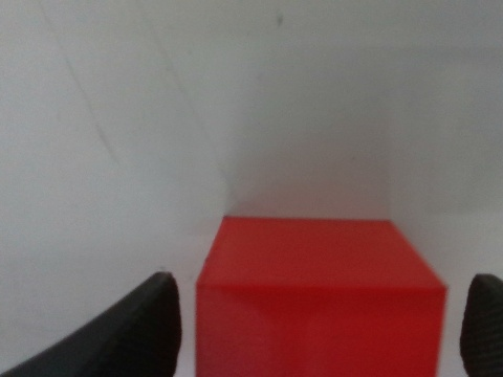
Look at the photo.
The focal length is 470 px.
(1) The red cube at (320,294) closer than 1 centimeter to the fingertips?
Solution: no
